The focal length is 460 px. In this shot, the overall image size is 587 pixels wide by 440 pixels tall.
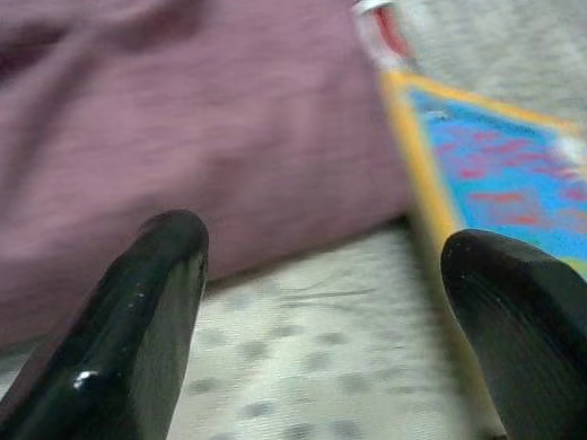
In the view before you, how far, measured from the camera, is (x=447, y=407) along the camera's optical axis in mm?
174

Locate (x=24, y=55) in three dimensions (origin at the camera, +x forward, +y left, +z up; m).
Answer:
(0.145, 0.086, 0.052)

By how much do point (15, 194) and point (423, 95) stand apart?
211mm

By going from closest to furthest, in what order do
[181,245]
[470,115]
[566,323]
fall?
[566,323] → [181,245] → [470,115]

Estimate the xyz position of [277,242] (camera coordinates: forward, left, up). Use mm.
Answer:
(172, 6, -8)

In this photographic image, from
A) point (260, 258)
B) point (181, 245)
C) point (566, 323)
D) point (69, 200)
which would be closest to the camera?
point (566, 323)

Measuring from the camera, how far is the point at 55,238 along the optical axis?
0.12 metres

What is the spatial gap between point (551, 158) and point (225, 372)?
23.3 centimetres

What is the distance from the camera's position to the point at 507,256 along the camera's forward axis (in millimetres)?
76

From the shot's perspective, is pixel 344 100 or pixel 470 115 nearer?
pixel 344 100

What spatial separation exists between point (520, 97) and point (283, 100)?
23.1 cm

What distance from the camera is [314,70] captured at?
199 mm

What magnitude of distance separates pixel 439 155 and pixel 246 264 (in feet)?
0.40

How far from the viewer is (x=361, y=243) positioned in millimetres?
209

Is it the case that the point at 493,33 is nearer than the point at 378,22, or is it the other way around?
the point at 378,22

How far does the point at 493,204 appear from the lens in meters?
0.22

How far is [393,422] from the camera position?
0.17 m

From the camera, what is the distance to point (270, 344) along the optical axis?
0.17m

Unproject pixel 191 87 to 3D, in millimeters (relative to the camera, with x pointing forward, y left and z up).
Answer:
(174, 39, 51)

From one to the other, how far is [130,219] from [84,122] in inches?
1.44

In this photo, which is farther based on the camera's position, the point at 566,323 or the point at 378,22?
the point at 378,22

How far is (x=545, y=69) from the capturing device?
36.6 centimetres

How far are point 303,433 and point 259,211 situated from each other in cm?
7.9
